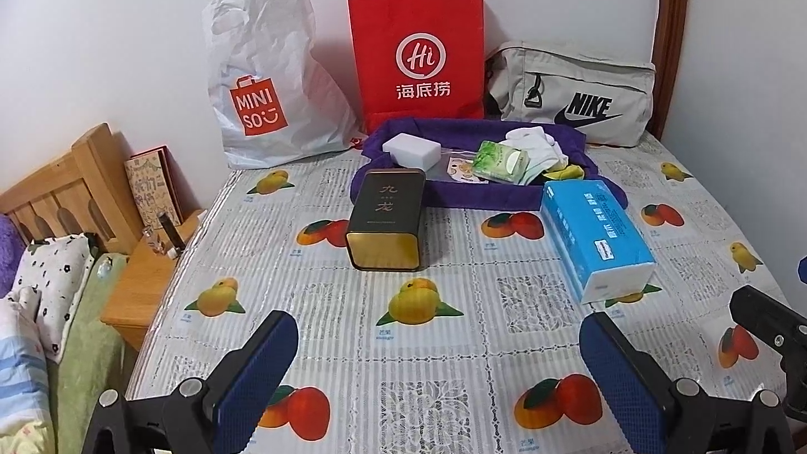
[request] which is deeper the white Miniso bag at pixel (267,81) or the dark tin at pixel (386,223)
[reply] white Miniso bag
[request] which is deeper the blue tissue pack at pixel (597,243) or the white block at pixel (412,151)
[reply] white block
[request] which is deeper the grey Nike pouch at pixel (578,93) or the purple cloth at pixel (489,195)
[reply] grey Nike pouch
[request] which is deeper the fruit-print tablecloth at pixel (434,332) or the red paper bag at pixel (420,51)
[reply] red paper bag
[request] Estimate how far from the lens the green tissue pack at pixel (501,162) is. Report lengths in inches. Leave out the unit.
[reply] 18.9
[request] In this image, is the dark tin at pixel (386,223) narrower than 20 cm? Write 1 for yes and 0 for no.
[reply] 1
